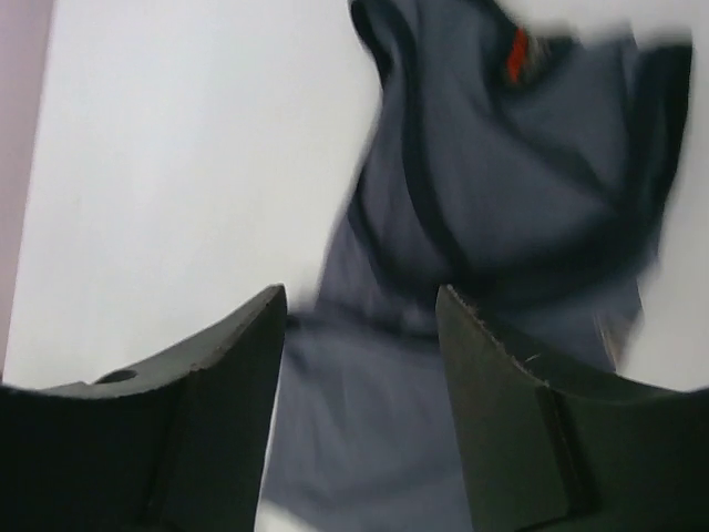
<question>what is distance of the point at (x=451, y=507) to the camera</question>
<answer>That's 0.323 m.</answer>
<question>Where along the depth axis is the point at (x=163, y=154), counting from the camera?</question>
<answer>0.475 m.</answer>
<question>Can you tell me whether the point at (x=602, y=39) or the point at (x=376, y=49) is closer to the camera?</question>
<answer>It's the point at (x=602, y=39).</answer>
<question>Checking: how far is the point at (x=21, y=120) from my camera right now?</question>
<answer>The depth is 0.589 m.</answer>
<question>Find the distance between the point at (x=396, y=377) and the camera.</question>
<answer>It's about 0.332 m away.</answer>
